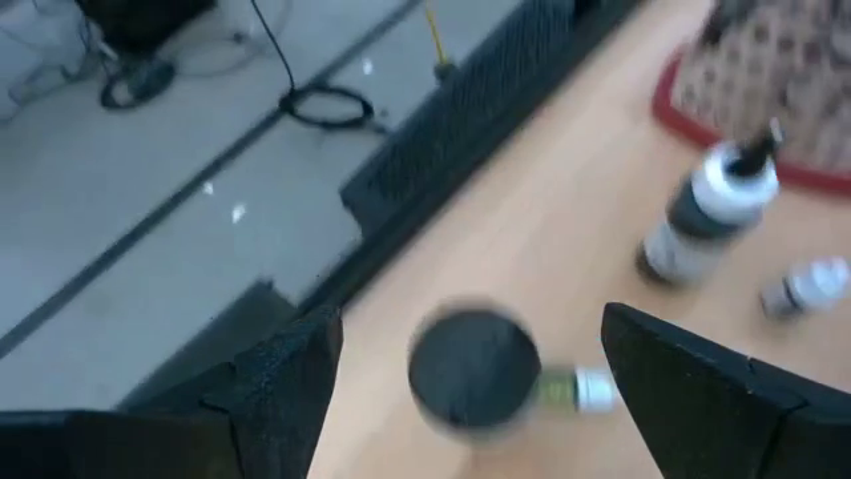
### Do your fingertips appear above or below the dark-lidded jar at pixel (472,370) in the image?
above

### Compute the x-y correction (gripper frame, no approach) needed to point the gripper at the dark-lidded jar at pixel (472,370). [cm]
right: 0.4 cm; down: 3.2 cm

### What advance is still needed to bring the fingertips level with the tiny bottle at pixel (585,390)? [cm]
approximately 8.5 cm

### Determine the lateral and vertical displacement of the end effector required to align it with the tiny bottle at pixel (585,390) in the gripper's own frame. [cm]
right: 7.0 cm; down: 9.0 cm

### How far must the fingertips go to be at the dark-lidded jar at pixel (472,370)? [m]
approximately 0.038 m

